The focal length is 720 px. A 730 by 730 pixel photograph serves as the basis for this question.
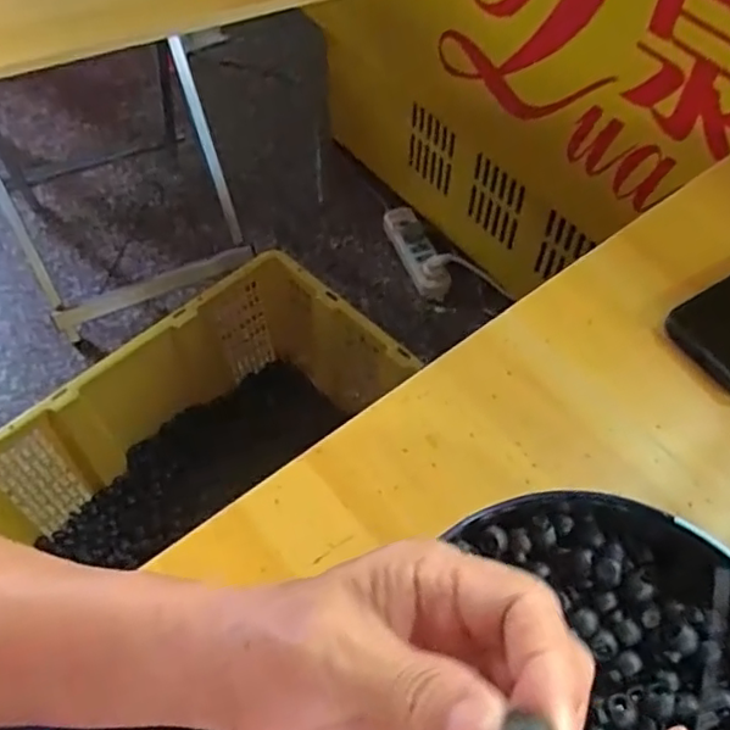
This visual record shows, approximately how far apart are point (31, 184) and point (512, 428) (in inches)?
42.52

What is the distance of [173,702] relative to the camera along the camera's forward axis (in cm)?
26.0

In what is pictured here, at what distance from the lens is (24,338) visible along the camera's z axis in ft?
3.763

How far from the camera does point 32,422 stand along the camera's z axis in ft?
2.606

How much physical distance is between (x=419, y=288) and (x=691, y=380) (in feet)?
2.430

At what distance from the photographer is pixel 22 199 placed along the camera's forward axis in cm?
125.8

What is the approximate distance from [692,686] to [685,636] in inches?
0.91

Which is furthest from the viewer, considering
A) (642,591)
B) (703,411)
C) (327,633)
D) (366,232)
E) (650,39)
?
(366,232)

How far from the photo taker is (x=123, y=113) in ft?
4.684

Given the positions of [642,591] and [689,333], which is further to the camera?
[689,333]

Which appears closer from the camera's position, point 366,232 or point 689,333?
point 689,333

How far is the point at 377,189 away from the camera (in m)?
1.297

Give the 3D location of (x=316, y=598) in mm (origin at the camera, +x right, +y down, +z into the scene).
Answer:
(-15, 74, 225)

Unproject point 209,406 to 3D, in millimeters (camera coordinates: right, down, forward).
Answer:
(-207, 56, 966)

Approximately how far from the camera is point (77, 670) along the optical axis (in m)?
0.271

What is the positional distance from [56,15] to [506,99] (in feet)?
1.578

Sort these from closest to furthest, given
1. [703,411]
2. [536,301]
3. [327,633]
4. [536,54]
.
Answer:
[327,633] → [703,411] → [536,301] → [536,54]

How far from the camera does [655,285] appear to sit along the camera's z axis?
0.521 m

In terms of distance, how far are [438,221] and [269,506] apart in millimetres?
840

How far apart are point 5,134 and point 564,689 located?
4.894ft

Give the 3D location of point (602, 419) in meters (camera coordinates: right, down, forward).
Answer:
(0.155, 0.036, 0.462)

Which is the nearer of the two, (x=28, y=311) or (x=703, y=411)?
(x=703, y=411)

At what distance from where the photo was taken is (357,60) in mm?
1234
